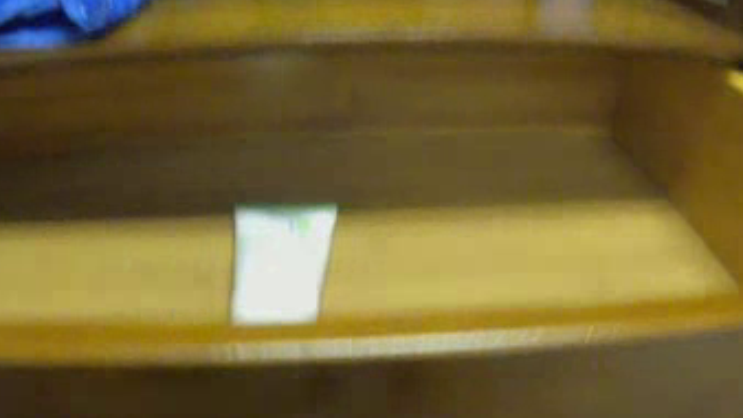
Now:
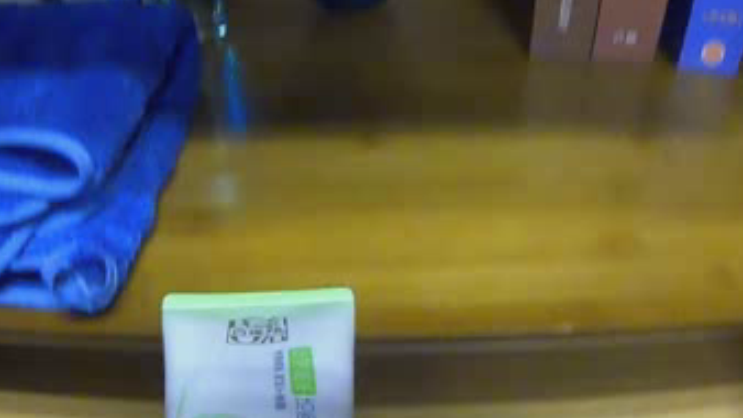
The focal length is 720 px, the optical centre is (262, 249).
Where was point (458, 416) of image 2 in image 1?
[394, 217]
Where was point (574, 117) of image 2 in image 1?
out of view
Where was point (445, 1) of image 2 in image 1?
out of view
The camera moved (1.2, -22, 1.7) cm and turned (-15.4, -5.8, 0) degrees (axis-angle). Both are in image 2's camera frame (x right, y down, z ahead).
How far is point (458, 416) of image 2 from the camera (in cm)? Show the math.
Same point in image 1: (394, 217)
Lens distortion: too large to triangulate
Estimated depth ≈ 34.8 cm
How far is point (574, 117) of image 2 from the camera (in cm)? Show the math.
Same point in image 1: out of view, so can't triangulate
Estimated depth ≈ 31.9 cm
